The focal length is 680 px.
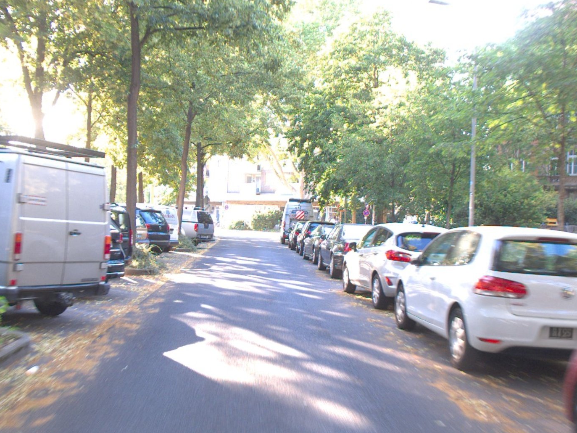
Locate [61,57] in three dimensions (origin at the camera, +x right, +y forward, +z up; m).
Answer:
(-8.43, 24.73, 5.63)

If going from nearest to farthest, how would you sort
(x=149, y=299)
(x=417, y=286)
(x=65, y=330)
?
(x=65, y=330)
(x=417, y=286)
(x=149, y=299)

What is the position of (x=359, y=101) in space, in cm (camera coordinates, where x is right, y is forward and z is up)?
(381, 3659, 586)

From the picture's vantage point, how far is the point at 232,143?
41659 millimetres

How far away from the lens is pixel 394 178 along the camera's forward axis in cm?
3047

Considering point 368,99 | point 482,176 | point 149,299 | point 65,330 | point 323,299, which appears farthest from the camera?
point 368,99

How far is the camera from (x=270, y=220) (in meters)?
74.7

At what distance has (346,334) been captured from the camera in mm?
8972

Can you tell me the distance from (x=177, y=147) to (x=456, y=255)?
1174 inches

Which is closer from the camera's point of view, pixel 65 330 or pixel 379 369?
pixel 379 369

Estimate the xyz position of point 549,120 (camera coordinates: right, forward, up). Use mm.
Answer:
(5082, 13518, 1796)

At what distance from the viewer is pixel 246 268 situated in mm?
19526

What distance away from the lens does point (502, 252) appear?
6.99 m

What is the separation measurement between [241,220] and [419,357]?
71.6 m

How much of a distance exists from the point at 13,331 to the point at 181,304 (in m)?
4.26

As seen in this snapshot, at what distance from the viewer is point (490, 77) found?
42.8 ft

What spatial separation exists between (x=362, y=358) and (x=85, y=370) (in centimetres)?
290

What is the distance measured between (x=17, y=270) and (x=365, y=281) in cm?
755

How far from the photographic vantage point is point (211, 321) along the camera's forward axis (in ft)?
31.7

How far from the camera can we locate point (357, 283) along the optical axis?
46.3ft

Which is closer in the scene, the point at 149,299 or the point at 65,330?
the point at 65,330

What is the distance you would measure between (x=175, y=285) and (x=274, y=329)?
5.66 metres
